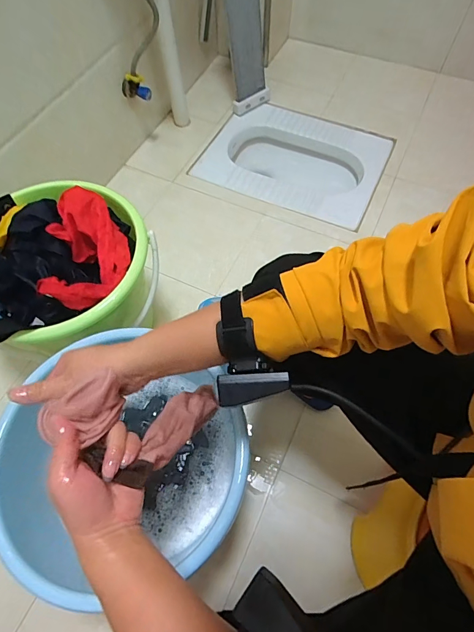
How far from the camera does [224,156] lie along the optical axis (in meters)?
1.13

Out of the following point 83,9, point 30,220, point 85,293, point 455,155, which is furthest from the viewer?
point 455,155

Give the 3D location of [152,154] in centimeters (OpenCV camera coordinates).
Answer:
(-26.2, -50.2, 113.4)

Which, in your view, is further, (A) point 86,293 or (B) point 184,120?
(B) point 184,120

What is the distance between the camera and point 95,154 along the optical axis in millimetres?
950

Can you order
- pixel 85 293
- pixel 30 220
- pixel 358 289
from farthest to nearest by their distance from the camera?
pixel 30 220 → pixel 85 293 → pixel 358 289

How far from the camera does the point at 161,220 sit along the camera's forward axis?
1020 millimetres

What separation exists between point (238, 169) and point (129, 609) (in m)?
1.06

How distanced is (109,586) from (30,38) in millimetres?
915

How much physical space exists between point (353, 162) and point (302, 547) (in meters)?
1.05

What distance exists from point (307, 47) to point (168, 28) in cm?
56.9

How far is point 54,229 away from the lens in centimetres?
63.5

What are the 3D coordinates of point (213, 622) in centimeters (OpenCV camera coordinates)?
(-1.6, 21.2, 25.2)

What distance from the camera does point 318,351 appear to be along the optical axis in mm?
356

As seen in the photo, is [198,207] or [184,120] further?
[184,120]

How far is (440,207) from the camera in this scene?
3.469ft

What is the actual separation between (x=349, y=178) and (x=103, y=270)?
0.89m

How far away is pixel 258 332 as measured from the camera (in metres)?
0.33

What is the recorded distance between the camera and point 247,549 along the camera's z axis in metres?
0.66

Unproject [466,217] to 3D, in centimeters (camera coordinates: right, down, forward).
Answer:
(14.8, -6.4, 23.6)

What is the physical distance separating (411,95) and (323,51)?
347 mm

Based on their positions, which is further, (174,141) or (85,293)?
(174,141)

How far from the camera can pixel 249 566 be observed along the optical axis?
63.7 cm
